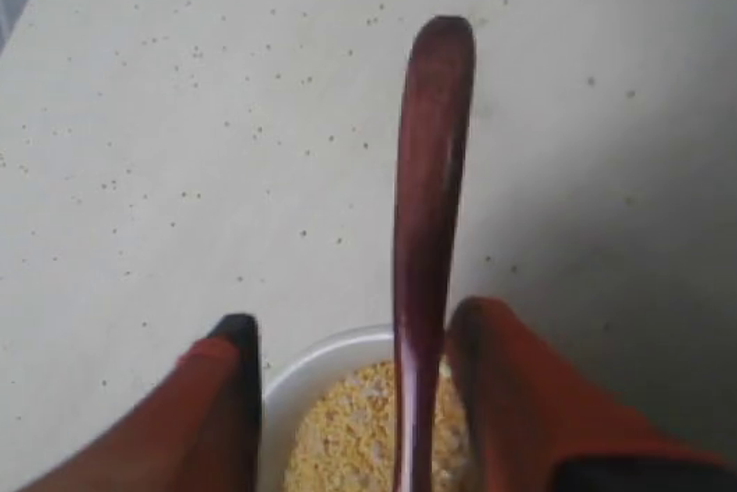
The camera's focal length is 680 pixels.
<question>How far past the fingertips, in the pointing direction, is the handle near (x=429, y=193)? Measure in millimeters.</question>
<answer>approx. 17 mm</answer>
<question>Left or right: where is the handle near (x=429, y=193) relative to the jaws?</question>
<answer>right</answer>
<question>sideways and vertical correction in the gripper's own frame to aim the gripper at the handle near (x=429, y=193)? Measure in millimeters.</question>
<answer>13 mm to the right, 26 mm up</answer>
